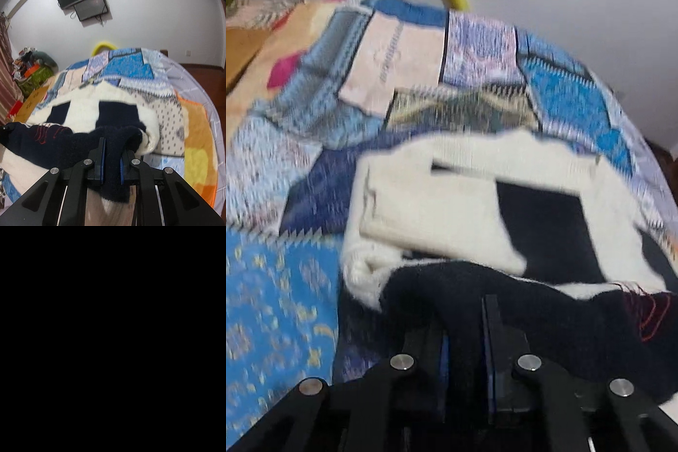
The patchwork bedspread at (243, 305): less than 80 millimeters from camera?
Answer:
No.
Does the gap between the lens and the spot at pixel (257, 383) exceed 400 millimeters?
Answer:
No.
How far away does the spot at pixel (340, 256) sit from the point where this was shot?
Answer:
228 millimeters.
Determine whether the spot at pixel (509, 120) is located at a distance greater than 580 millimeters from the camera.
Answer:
No.
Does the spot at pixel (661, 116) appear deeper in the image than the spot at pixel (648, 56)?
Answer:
Yes.
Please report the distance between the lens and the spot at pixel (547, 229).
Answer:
263 millimeters.
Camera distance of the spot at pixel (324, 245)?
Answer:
238 millimeters.
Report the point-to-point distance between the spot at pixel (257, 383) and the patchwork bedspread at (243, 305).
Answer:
70 millimeters.
